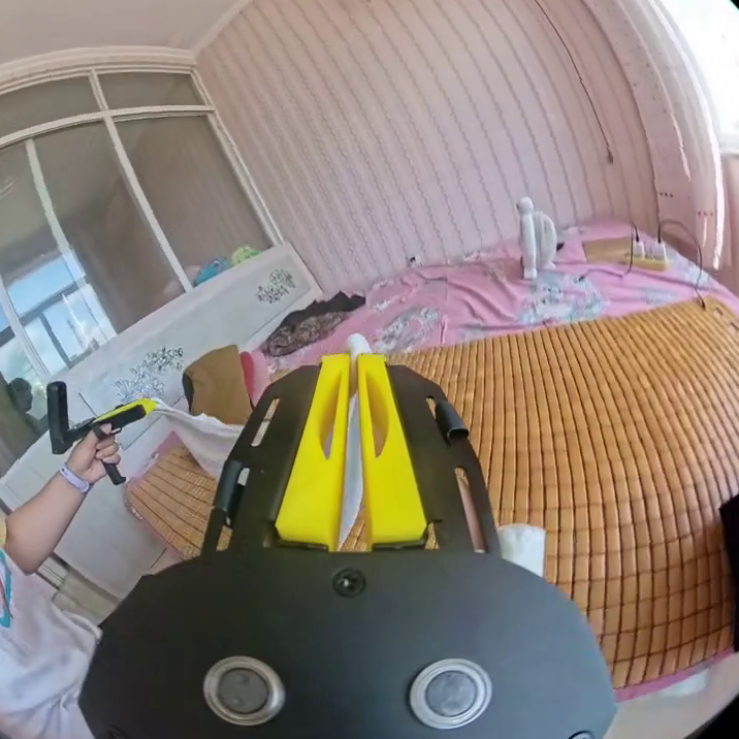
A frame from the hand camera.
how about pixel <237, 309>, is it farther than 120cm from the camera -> Yes.
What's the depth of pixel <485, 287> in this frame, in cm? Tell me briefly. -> I'd say 118cm.
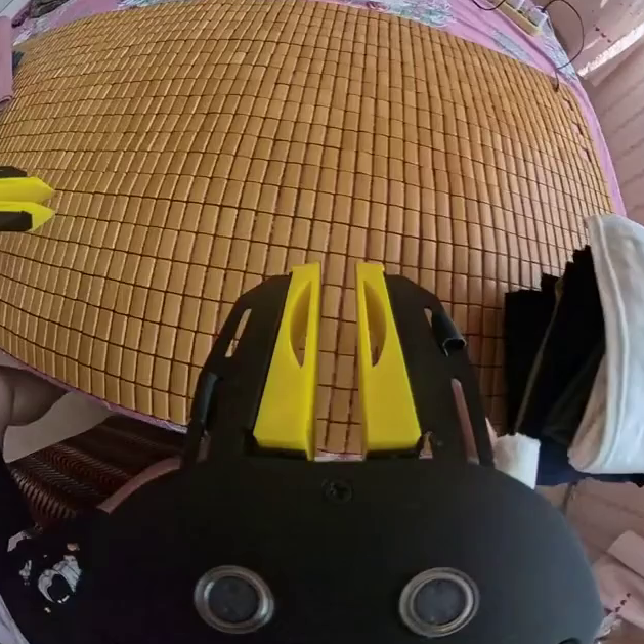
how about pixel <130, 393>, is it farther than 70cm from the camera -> No.
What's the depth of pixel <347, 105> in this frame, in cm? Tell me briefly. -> I'd say 36cm.
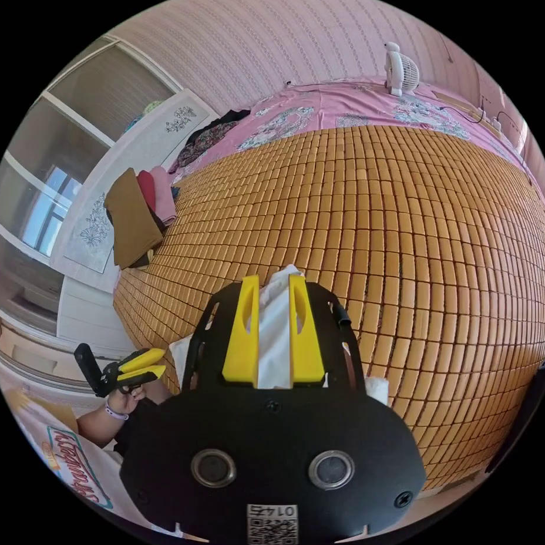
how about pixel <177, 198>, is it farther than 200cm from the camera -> No.
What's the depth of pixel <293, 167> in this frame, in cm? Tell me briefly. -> I'd say 37cm.
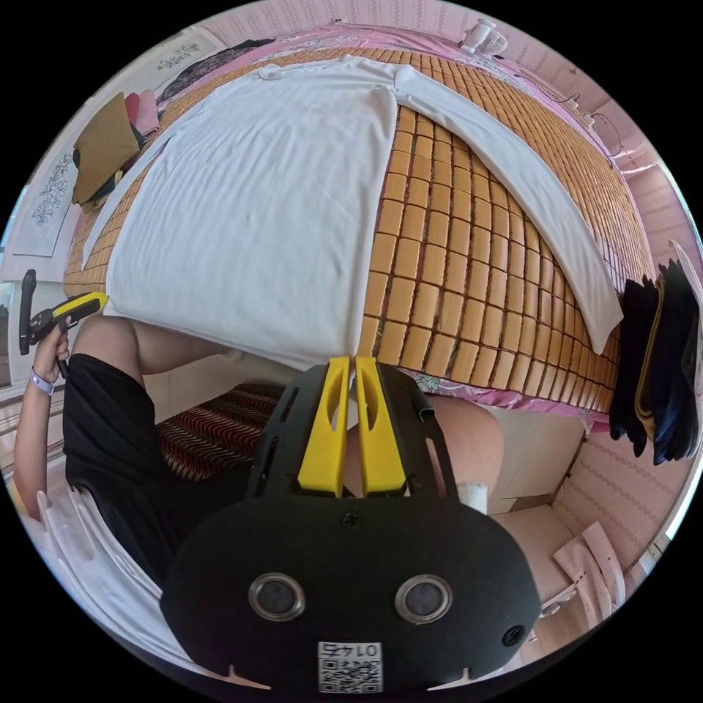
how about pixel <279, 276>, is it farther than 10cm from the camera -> Yes.
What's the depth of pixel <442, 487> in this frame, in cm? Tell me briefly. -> I'd say 6cm.
